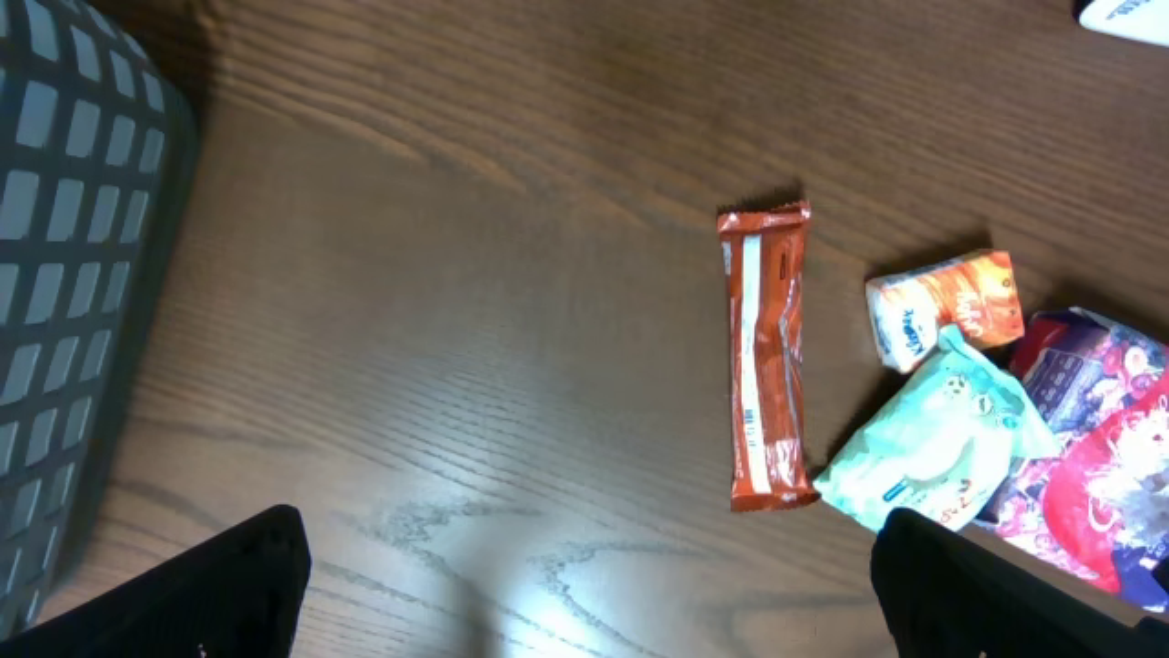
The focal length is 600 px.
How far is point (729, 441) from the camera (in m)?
0.362
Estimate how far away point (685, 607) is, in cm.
37.1
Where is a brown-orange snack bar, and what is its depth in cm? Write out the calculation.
Position in the image: (764, 236)
Endpoints: (764, 212), (771, 509)
Size in pixels = √((771 − 764)² + (509 − 212)²) = 297 px
Physical size ≈ 17.8 cm
Distance = focal length × physical size ÷ size in pixels = 600 × 17.8 ÷ 297 = 36.0 cm
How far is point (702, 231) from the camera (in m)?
0.351
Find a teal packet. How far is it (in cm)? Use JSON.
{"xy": [923, 463], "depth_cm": 32.5}
